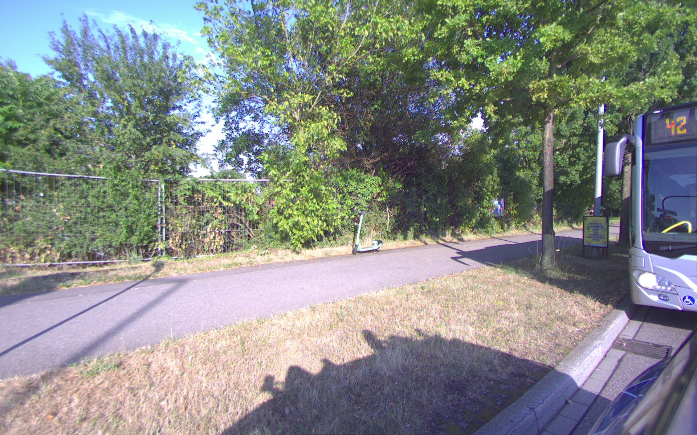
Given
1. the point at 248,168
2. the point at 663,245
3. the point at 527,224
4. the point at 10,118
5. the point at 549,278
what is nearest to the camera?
the point at 663,245

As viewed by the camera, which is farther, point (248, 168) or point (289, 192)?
point (248, 168)

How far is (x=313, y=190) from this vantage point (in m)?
10.2

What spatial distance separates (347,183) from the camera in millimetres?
10397

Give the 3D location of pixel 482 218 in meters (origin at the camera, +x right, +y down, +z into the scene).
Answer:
(6.35, 0.22, 16.54)

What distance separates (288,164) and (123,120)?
3.74 meters

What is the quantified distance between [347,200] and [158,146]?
4565mm

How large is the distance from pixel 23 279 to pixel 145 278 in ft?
5.29

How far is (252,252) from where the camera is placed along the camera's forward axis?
8.30 metres

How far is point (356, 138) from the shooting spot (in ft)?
38.0

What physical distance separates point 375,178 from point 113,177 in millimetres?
6906

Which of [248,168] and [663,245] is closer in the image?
[663,245]

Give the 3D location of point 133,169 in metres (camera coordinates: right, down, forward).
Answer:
(-4.89, -0.99, 8.36)

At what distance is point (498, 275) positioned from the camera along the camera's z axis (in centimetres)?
727

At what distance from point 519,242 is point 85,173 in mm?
14072

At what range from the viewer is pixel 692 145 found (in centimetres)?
463

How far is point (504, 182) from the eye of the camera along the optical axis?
19.2 meters

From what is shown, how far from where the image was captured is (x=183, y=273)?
21.4 ft

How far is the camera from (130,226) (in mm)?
8259

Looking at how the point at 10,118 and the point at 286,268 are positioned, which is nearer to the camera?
the point at 286,268

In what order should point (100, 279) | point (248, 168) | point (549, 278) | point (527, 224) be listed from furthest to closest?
point (527, 224), point (248, 168), point (549, 278), point (100, 279)

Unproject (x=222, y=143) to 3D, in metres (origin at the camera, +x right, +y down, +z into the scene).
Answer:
(-3.61, -1.99, 10.69)

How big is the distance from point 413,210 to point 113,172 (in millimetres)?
9010
